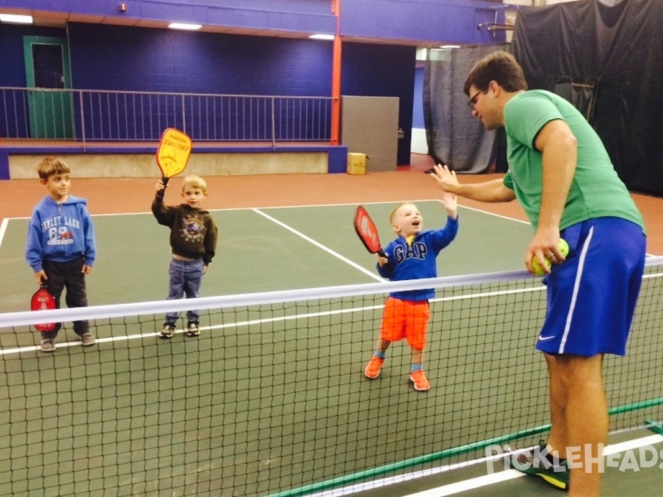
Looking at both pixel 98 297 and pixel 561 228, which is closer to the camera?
pixel 561 228

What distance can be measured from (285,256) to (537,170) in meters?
5.49

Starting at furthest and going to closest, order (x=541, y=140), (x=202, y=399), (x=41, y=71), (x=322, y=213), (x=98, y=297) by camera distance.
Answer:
(x=41, y=71), (x=322, y=213), (x=98, y=297), (x=202, y=399), (x=541, y=140)

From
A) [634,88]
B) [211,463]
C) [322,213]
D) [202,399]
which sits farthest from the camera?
[634,88]

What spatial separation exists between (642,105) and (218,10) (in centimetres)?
969

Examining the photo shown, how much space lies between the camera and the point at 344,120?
1690 cm

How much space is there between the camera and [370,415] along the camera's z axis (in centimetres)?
398

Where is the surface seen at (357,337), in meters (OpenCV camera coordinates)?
(0.22, 0.74, 5.37)

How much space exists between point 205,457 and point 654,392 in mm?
3046

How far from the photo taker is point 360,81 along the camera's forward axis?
60.1 ft

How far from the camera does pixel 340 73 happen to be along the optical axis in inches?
661

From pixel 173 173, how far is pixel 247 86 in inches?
556

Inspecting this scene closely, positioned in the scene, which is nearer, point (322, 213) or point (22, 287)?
point (22, 287)

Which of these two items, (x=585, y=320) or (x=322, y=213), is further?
(x=322, y=213)

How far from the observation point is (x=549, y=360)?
9.69ft

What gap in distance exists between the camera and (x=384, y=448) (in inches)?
143

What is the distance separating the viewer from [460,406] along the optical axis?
4.14 meters

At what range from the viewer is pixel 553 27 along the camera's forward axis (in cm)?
1532

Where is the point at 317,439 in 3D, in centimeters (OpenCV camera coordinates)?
(-8, 111, 372)

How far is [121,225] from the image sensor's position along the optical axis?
371 inches

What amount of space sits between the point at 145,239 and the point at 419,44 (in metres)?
12.3

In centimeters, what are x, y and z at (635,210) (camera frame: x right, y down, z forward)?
(119, -15, 248)

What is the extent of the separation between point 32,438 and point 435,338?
120 inches
